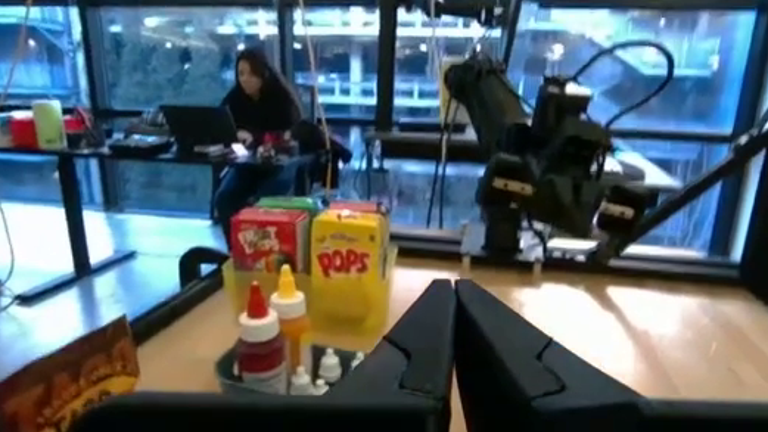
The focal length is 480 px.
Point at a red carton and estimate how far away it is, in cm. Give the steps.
Pixel: (269, 229)
Endpoints: (232, 240), (308, 240)
Apparent size = 308 - 232 = 76 px
True size ≈ 8.2 cm
Distance = focal length × true size / apparent size = 480 × 8.2 / 76 = 51.8 cm
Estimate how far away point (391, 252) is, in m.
0.568
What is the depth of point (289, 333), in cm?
37.3
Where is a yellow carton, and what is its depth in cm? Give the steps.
Pixel: (350, 254)
Endpoints: (347, 334), (352, 212)
Apparent size = √((352 - 347)² + (334 - 212)²) = 122 px
True size ≈ 13.4 cm
Distance = focal length × true size / apparent size = 480 × 13.4 / 122 = 52.7 cm
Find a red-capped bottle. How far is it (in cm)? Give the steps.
Pixel: (261, 345)
Endpoints: (241, 337), (282, 337)
Apparent size = 282 - 241 = 41 px
True size ≈ 2.9 cm
Distance = focal length × true size / apparent size = 480 × 2.9 / 41 = 34.0 cm
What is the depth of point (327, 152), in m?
2.508
